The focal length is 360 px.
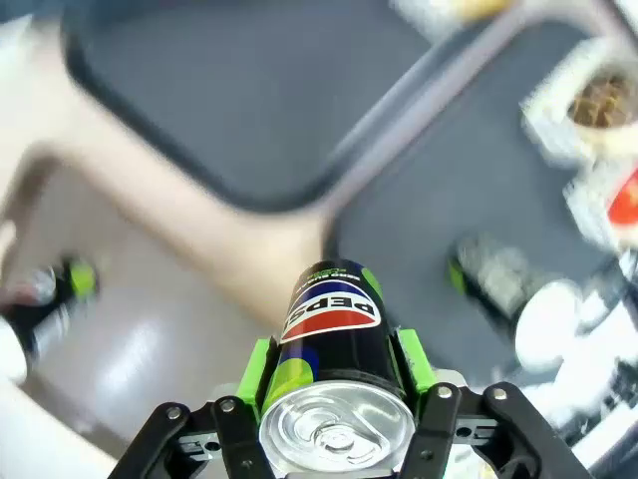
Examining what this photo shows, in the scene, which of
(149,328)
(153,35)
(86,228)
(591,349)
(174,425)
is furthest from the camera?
(591,349)

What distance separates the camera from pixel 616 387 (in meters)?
0.609

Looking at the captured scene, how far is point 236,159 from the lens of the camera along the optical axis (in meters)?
0.245

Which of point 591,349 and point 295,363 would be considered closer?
point 295,363

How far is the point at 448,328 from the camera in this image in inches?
12.32

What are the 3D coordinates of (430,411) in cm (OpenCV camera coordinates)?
(2.8, 4.2, 9.0)

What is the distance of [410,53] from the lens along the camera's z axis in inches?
8.99

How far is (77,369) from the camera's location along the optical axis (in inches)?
11.73

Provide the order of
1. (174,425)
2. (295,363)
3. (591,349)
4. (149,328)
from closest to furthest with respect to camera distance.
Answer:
(174,425)
(295,363)
(149,328)
(591,349)

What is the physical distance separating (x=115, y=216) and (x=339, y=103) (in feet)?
0.631

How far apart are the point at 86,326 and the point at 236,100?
0.243 m

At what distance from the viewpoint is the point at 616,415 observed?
63.8 cm

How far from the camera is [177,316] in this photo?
28.5 centimetres

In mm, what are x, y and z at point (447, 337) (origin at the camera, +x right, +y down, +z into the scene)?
(112, 74, 316)

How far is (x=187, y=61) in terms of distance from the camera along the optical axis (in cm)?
21.7

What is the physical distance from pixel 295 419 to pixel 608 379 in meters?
0.852

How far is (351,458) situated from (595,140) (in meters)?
0.258

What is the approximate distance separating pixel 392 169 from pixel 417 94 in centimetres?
6.0

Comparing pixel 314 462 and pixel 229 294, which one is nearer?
pixel 314 462

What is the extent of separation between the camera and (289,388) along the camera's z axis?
10.1 cm

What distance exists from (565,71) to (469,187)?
0.139 metres

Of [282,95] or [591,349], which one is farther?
[591,349]

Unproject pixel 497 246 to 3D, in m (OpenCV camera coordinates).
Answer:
(0.149, -0.010, 0.288)
